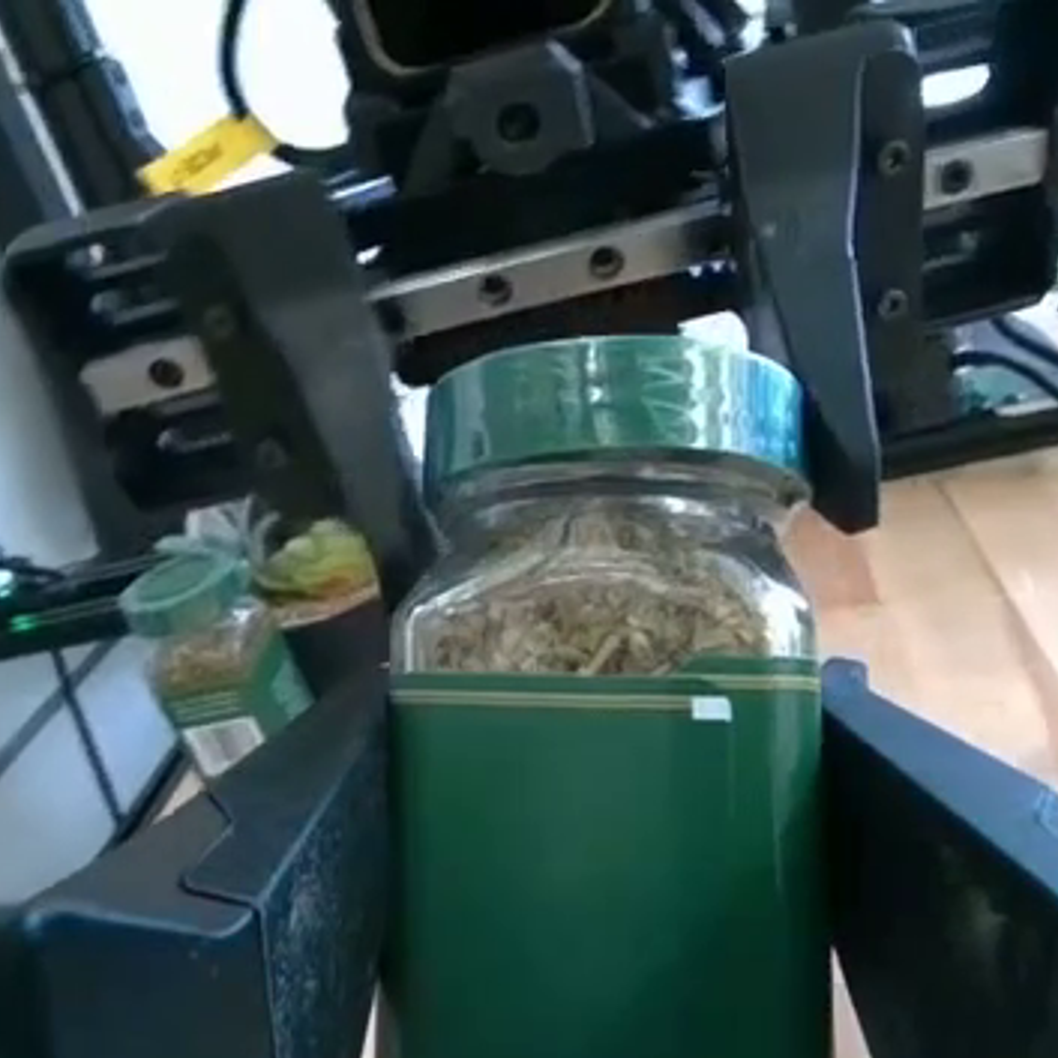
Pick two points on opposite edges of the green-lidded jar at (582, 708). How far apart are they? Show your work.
Physical span ≈ 3.9 cm
Opposite edges: (397, 708), (816, 708)
Span in pixels = 816 - 397 = 419 px
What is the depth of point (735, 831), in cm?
8.3
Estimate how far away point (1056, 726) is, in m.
0.313
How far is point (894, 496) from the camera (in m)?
0.475
